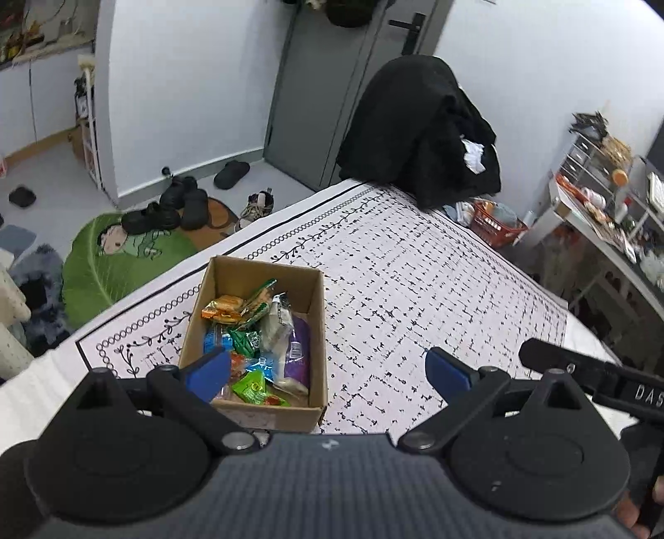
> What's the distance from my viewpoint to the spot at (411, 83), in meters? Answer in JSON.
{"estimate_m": 0.641}
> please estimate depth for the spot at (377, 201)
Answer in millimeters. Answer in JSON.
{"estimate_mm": 737}
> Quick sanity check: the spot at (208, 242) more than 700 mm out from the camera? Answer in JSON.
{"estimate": true}
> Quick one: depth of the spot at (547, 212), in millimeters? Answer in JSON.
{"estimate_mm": 629}
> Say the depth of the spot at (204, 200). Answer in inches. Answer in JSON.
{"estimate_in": 49.5}
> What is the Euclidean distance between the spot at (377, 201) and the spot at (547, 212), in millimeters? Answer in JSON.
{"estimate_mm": 447}
